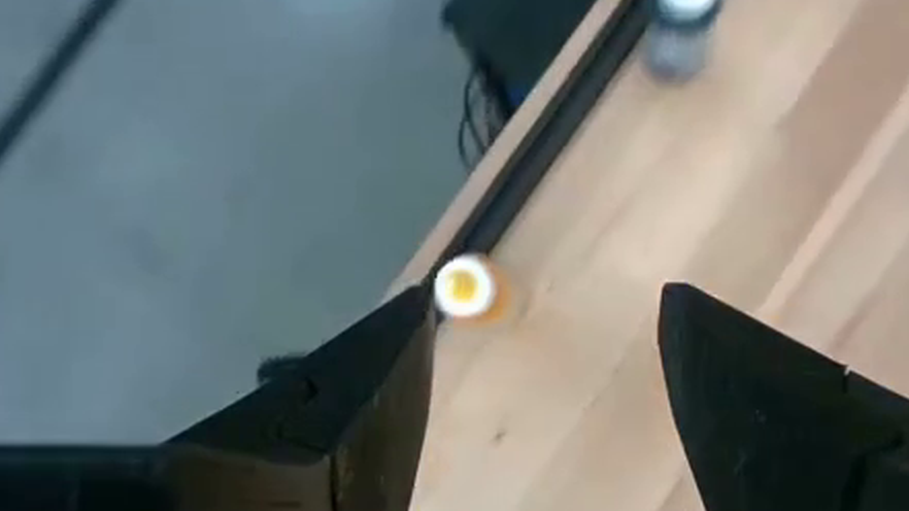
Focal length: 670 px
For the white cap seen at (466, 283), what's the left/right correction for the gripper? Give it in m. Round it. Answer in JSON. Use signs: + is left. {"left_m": 0.02}
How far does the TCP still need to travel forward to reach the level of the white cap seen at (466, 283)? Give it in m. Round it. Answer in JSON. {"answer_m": 0.18}
